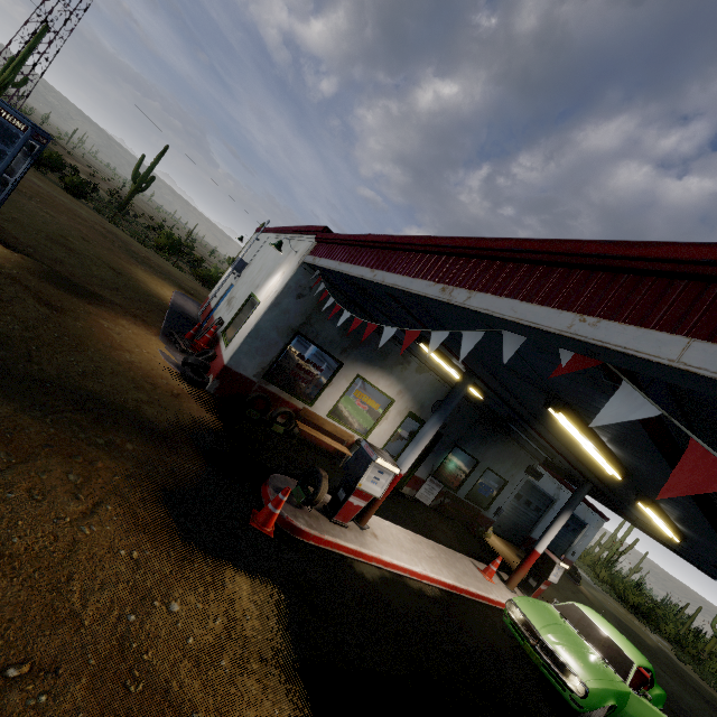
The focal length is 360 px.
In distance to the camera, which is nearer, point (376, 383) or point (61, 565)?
point (61, 565)

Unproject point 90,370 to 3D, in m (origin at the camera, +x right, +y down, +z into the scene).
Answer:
(-4.56, 0.20, 6.09)

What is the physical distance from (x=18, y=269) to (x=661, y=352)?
11016 mm

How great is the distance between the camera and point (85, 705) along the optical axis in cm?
244

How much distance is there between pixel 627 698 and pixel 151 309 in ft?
50.9

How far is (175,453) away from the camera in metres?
5.71

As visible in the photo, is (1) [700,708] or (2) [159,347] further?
(1) [700,708]

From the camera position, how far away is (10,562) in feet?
9.39

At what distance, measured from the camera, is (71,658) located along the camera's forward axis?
261 cm

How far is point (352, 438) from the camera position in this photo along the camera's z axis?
11055 mm

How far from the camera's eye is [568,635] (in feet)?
24.0

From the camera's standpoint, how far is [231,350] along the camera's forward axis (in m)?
9.23

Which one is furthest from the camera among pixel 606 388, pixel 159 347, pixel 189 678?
pixel 159 347

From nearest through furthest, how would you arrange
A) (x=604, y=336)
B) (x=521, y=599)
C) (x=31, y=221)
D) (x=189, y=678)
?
1. (x=604, y=336)
2. (x=189, y=678)
3. (x=521, y=599)
4. (x=31, y=221)

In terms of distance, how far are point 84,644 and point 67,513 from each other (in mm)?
1306

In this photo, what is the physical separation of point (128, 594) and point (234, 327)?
8.06 meters

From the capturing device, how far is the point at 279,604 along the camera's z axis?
14.5 ft

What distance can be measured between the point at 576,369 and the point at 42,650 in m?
4.37

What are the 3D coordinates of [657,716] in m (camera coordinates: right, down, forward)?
(5.75, 6.90, 6.91)

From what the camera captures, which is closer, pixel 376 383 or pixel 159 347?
pixel 159 347

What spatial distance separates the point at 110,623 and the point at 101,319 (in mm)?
7340

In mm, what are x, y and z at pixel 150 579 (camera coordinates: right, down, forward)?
(-2057, 2190, 3549)

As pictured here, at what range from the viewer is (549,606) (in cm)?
837
